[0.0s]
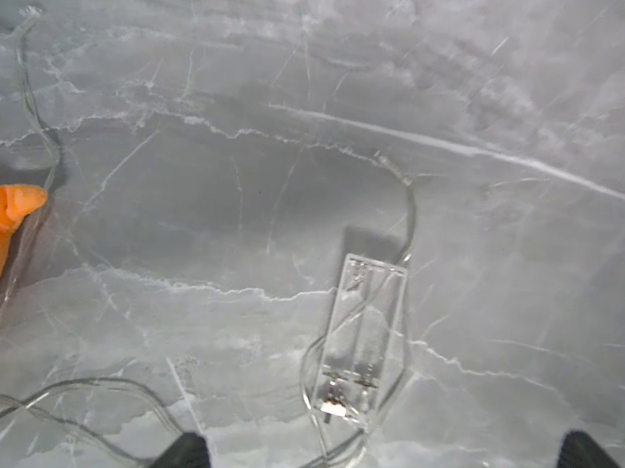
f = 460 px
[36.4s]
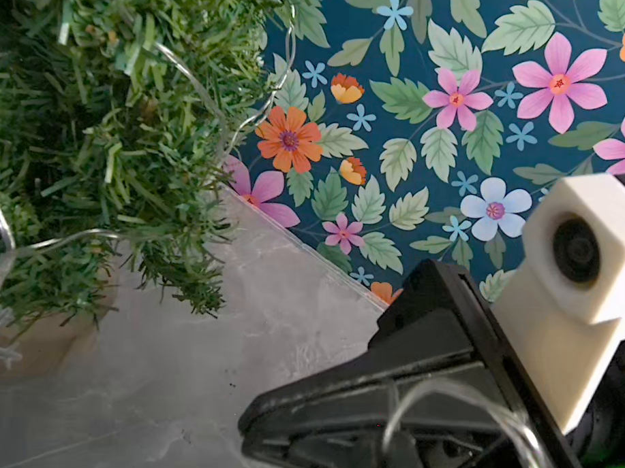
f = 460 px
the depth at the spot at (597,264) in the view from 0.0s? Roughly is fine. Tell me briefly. I'd estimate 231 mm.
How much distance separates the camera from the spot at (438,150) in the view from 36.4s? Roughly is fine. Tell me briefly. Around 543 mm.
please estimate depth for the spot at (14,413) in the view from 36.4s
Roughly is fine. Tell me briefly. Depth: 357 mm.
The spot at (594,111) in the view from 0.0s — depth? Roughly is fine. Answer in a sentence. The camera is 243 mm from the spot at (594,111) in the view from 0.0s.
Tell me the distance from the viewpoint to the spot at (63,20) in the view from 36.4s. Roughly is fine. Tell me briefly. 144 mm, roughly.
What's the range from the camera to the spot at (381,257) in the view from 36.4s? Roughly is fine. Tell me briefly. It's roughly 661 mm from the lens.
